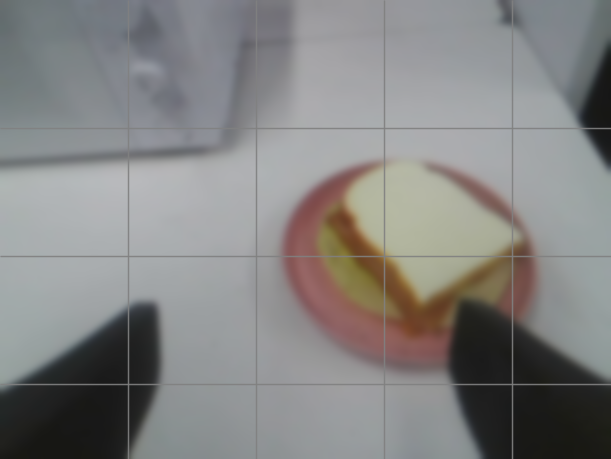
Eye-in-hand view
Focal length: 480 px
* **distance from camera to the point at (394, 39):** 68.2 cm
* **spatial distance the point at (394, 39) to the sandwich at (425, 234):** 40.2 cm
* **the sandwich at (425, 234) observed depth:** 38.0 cm
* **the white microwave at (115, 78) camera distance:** 47.1 cm
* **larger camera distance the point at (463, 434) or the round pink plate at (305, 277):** the round pink plate at (305, 277)
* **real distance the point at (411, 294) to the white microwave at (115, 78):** 34.7 cm
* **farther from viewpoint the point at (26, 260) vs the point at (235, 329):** the point at (26, 260)
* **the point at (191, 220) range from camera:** 49.0 cm
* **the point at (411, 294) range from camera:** 35.0 cm
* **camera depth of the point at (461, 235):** 37.6 cm
